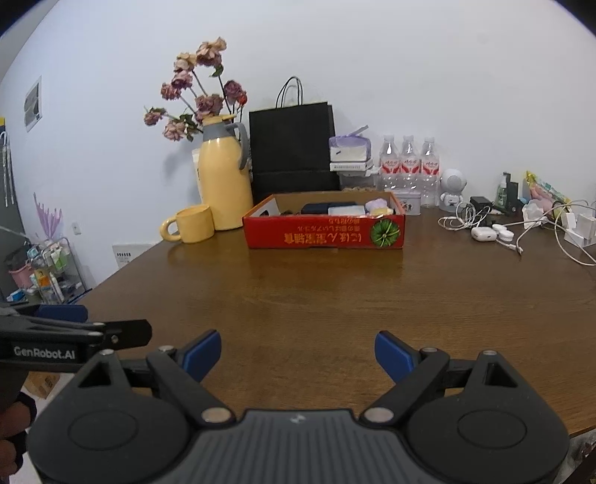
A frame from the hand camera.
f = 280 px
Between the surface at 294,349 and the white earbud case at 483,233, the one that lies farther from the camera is the white earbud case at 483,233.
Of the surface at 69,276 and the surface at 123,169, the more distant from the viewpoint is the surface at 69,276.
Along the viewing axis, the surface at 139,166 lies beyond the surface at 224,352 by seventy-one centimetres.
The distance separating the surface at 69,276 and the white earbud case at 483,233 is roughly two hundred thirty centimetres.
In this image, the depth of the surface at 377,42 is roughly sixty-one centimetres.
